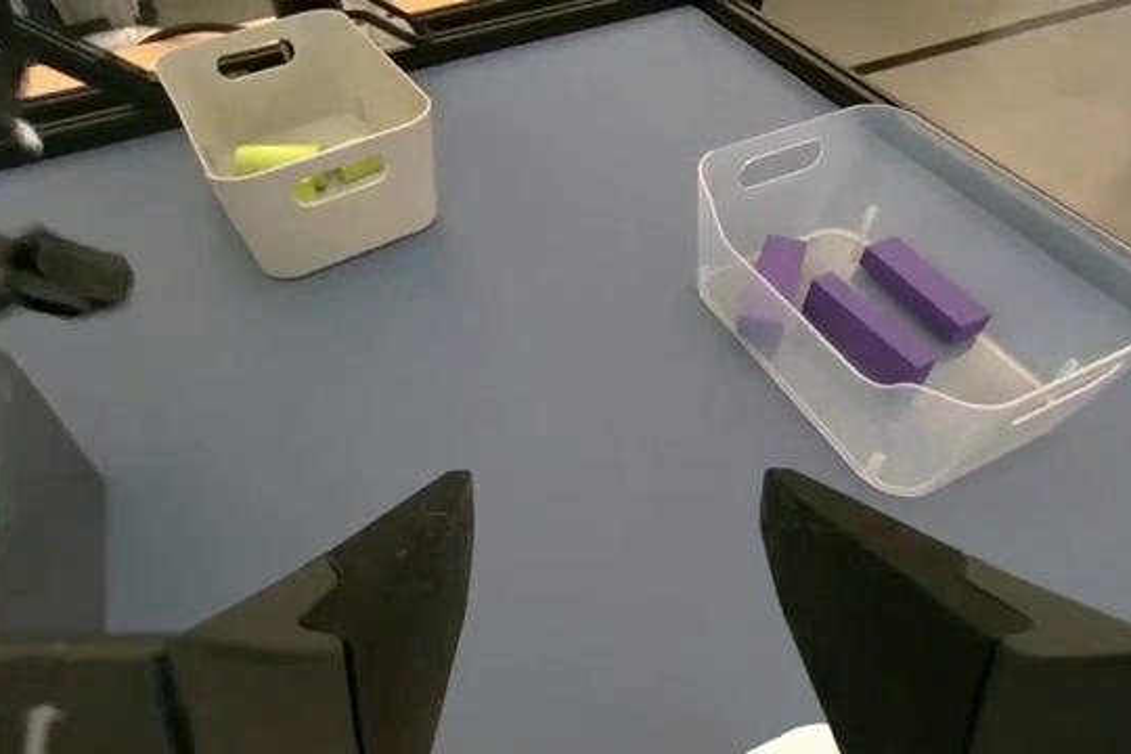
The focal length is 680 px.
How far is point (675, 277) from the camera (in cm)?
41.5
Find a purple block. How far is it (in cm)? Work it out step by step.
Location: (926, 292)
Edges: (871, 244), (975, 335)
Size in the image = sqrt((975 - 871)^2 + (335 - 244)^2) = 138 px
Physical size ≈ 7.7 cm
Depth = focal length * physical size / size in the image = 680 * 7.7 / 138 = 37.9 cm
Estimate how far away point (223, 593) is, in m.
0.30
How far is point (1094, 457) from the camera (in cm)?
32.0
